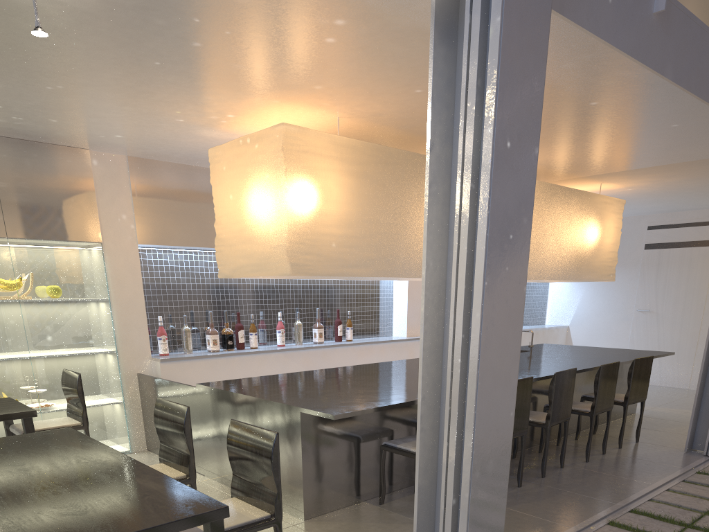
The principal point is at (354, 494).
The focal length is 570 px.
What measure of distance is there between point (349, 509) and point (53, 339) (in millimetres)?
1423

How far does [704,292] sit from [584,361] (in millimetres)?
2020

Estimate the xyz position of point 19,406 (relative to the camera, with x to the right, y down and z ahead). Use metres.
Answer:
(-1.20, -0.32, 2.03)

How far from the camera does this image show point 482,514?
1286 millimetres

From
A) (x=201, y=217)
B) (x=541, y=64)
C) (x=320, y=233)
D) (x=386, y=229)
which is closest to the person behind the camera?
(x=541, y=64)

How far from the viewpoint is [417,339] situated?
11.9 ft

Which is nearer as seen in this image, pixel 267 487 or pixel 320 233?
pixel 267 487

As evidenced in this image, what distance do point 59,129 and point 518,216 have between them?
172 centimetres

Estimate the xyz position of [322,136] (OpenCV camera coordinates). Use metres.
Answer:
(-0.10, -1.11, 1.76)

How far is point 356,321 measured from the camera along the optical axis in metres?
3.53

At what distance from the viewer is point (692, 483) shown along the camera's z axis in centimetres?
222

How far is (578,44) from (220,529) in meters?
1.35

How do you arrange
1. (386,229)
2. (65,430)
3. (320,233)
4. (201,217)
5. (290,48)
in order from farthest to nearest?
(201,217) → (386,229) → (320,233) → (65,430) → (290,48)

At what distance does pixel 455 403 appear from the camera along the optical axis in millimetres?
1200

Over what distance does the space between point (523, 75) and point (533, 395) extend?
5.56ft

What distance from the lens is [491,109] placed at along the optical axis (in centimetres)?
100

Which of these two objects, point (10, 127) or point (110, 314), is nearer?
point (10, 127)

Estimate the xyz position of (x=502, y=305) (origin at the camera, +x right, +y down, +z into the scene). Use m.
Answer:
(0.30, -0.38, 1.14)

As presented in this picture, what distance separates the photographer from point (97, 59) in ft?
4.47

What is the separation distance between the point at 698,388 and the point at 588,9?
1744 millimetres

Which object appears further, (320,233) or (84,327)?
(84,327)

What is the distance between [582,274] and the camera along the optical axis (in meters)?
3.00

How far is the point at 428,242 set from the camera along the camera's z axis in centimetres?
117
